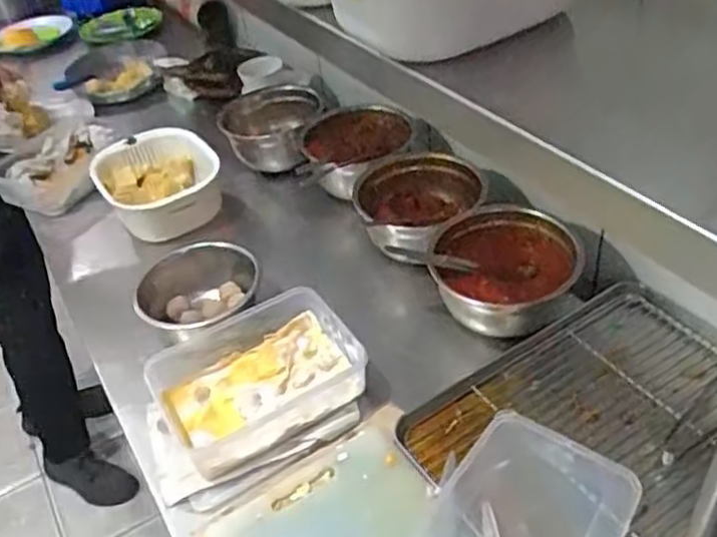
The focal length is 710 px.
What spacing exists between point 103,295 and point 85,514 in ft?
2.60

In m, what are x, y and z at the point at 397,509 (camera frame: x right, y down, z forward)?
(0.041, 0.255, 0.751)

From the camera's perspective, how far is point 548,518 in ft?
2.35

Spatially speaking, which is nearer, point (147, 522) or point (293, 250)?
point (293, 250)

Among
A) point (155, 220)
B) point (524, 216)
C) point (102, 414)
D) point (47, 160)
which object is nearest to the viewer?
point (524, 216)

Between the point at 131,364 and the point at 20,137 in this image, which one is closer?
the point at 131,364

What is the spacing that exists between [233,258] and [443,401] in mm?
397

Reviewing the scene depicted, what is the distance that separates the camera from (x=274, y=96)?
1341 millimetres

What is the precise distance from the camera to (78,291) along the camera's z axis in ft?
4.13

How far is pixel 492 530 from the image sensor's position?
70.6 cm

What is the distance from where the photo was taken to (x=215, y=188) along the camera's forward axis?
1.15 m

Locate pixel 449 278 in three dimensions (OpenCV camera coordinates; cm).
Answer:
(11.9, 1.2, 92.6)

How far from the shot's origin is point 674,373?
0.88 meters

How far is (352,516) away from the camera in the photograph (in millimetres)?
756

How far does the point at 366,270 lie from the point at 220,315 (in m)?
0.36

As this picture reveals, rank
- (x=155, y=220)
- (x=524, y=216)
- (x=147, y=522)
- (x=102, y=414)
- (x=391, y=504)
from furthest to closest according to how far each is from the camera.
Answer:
(x=102, y=414)
(x=147, y=522)
(x=155, y=220)
(x=524, y=216)
(x=391, y=504)

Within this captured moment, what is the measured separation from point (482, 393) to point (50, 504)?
1.39 meters

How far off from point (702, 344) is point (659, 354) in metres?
0.06

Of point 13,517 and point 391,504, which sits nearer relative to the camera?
point 391,504

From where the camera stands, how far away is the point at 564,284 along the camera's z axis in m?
0.85

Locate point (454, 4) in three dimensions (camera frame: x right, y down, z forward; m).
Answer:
(0.085, -0.232, 0.625)

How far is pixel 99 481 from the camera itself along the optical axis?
191.8cm

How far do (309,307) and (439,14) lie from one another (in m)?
0.45
